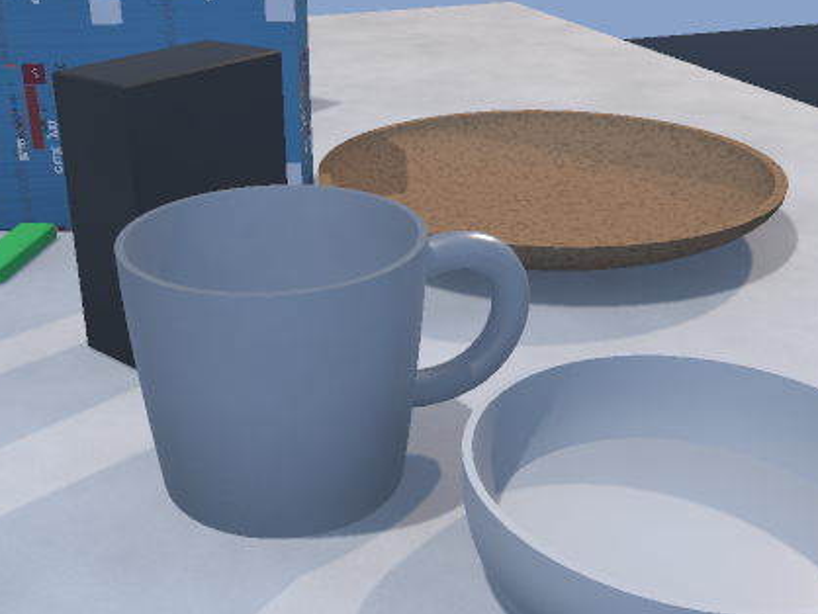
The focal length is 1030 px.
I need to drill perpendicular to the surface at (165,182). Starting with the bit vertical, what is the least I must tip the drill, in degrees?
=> 90 deg
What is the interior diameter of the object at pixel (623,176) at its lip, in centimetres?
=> 17.8 cm
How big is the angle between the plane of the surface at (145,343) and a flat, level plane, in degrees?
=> 85 deg
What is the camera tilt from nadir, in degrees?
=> 65 deg
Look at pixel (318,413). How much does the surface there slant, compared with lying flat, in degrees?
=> 85 deg
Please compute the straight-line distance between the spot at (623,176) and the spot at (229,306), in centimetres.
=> 30.8 cm
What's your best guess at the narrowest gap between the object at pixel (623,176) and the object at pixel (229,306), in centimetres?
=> 7.1 cm
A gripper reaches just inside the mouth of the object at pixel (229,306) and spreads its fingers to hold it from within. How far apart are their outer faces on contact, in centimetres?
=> 7.1 cm
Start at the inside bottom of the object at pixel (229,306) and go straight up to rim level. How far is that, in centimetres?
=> 6.3 cm
